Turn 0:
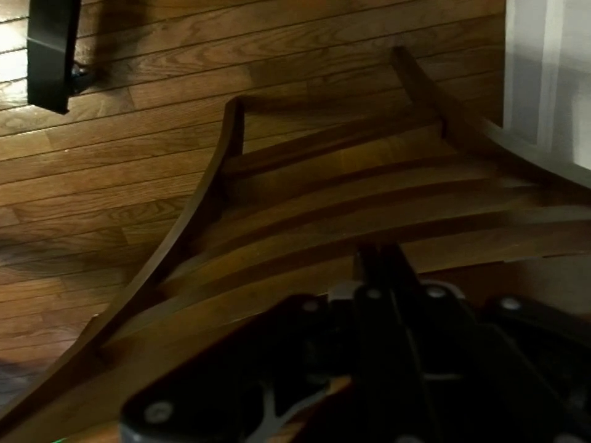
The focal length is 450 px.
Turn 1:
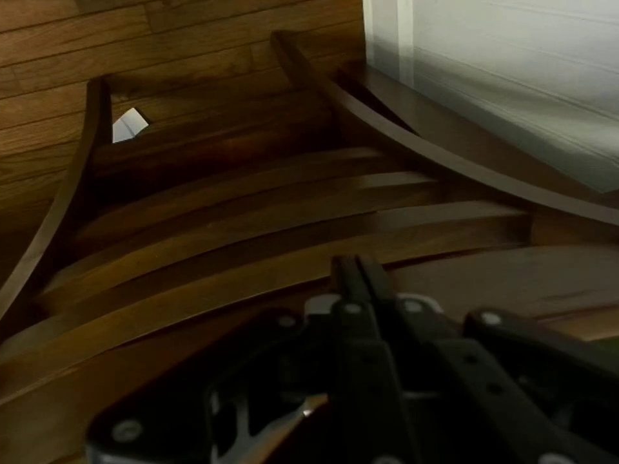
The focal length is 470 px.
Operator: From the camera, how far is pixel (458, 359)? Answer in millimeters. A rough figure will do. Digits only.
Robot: 101
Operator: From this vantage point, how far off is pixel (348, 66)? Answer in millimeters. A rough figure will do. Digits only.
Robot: 1064
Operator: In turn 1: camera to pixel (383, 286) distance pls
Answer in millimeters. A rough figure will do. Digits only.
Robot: 148
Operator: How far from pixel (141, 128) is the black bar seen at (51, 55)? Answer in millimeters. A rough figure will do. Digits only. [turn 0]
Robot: 259
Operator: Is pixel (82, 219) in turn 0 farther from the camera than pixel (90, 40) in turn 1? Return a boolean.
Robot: True
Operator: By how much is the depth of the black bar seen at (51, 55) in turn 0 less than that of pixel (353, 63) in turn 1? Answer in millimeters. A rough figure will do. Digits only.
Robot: 211
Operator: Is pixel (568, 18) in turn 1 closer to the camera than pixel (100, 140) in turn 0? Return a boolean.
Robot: True
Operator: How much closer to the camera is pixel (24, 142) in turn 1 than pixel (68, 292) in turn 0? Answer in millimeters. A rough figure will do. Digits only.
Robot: 354
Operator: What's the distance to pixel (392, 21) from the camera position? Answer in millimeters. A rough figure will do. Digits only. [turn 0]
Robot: 987
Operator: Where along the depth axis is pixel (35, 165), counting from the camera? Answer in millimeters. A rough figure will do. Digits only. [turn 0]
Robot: 1138
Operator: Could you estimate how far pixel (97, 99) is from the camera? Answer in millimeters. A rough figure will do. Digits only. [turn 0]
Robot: 1061
